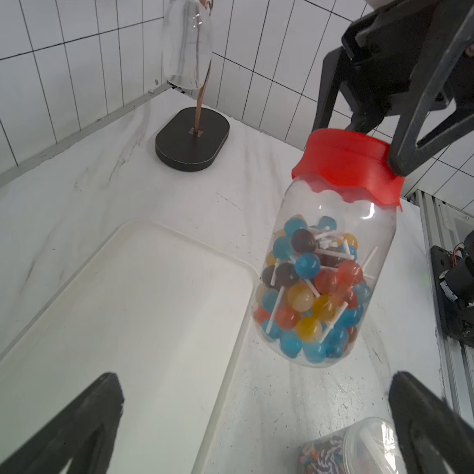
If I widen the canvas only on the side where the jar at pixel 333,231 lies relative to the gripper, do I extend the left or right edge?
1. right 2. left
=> 1
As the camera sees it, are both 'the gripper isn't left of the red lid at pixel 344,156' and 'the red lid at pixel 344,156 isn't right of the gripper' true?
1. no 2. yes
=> 1
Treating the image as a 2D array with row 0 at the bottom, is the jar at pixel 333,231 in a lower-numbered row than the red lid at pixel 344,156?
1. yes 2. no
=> 1
